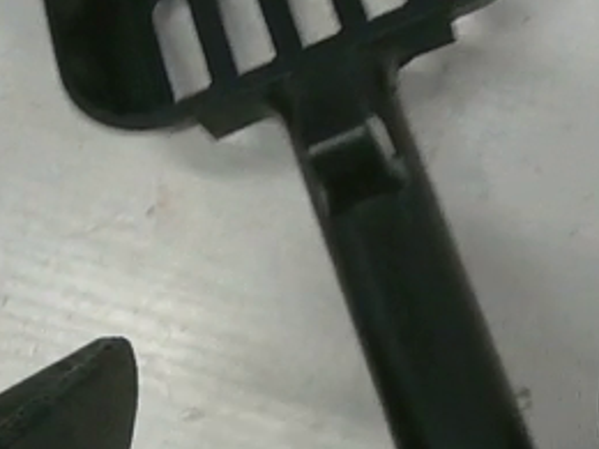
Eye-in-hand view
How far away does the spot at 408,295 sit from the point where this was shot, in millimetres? 148
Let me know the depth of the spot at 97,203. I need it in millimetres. 234
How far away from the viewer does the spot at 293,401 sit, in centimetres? 23.0
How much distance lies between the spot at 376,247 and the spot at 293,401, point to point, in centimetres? 9.0
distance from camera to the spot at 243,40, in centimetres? 22.6
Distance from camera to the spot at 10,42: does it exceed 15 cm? yes
